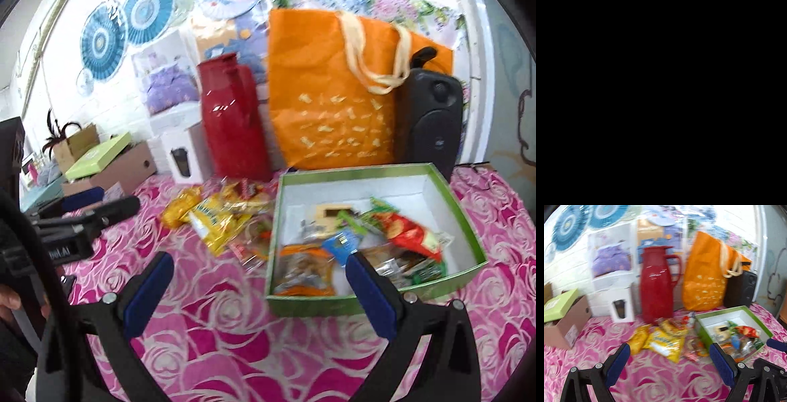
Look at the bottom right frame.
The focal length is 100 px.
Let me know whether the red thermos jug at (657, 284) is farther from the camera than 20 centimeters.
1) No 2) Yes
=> 2)
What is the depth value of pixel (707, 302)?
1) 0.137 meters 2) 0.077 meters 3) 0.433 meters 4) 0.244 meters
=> 3)
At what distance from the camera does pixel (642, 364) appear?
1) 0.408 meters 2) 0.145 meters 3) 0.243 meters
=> 3)
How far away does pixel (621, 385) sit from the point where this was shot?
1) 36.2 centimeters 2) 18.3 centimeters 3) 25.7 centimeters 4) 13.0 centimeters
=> 2)
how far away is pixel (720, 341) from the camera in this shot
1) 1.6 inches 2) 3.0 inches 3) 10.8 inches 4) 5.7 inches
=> 3)
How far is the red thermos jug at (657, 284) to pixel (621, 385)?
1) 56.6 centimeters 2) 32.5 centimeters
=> 2)
